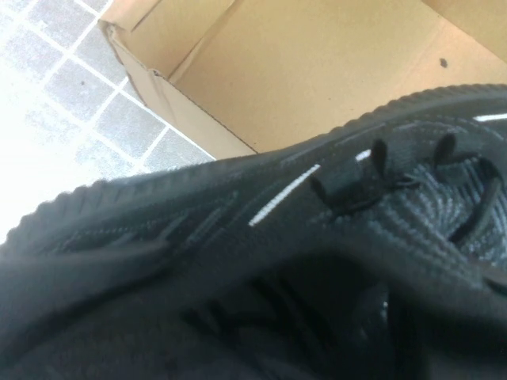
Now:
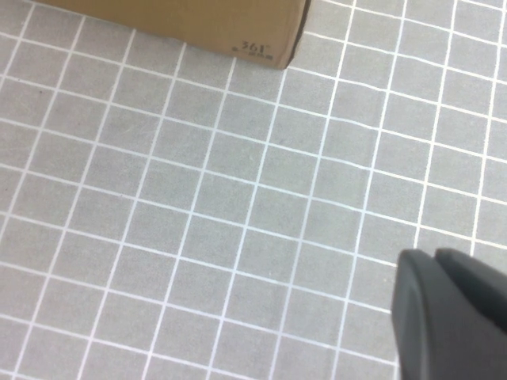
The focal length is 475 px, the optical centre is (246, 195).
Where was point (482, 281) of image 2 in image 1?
on the gripper
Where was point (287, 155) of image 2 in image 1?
out of view
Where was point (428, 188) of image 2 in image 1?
out of view
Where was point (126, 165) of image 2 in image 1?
out of view
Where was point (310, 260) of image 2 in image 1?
out of view
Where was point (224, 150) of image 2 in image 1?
out of view
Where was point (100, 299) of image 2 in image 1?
out of view
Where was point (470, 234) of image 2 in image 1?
out of view
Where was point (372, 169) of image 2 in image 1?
out of view
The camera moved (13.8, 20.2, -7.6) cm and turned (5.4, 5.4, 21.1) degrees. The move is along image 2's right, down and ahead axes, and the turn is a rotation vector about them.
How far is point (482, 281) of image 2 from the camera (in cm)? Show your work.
In image 1: it moves with the camera, so can't triangulate
Estimated depth ≈ 9.7 cm
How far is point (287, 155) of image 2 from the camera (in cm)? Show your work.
In image 1: out of view, so can't triangulate
Estimated depth ≈ 42.4 cm
